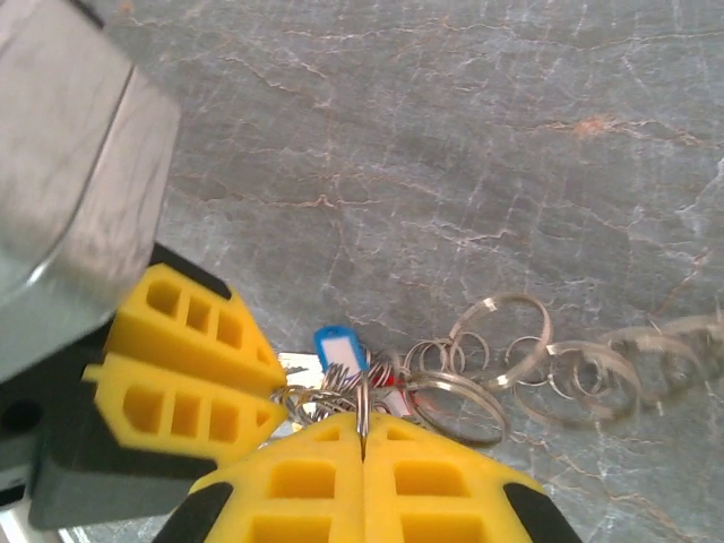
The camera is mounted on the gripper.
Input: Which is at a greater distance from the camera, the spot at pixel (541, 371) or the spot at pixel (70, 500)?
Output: The spot at pixel (541, 371).
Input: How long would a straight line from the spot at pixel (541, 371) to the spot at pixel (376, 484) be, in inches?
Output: 6.5 inches.
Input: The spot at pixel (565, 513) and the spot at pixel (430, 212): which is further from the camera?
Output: The spot at pixel (430, 212).
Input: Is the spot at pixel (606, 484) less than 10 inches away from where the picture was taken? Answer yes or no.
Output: Yes.
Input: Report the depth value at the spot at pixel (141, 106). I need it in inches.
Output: 2.5 inches.
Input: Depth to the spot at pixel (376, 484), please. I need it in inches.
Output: 2.5 inches.
